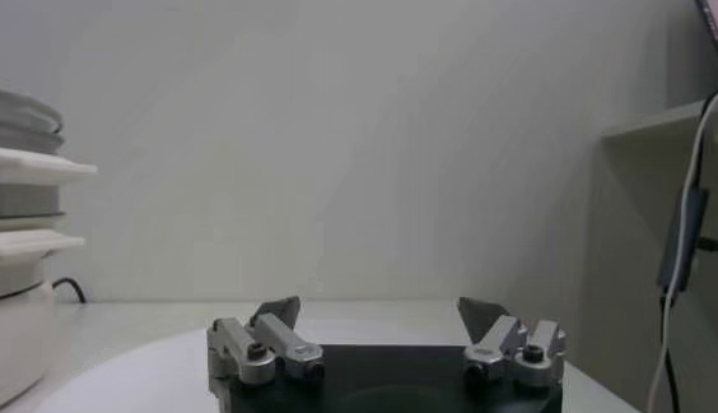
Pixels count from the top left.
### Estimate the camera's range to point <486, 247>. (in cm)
I'd estimate 71.8 cm.

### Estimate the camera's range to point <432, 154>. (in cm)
I'd estimate 70.4 cm.

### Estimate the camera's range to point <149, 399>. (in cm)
I'd estimate 32.5 cm.

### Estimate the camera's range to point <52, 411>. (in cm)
I'd estimate 27.2 cm.

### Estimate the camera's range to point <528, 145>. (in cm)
I'd estimate 72.1 cm.

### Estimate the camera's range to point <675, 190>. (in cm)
I'd estimate 75.2 cm.

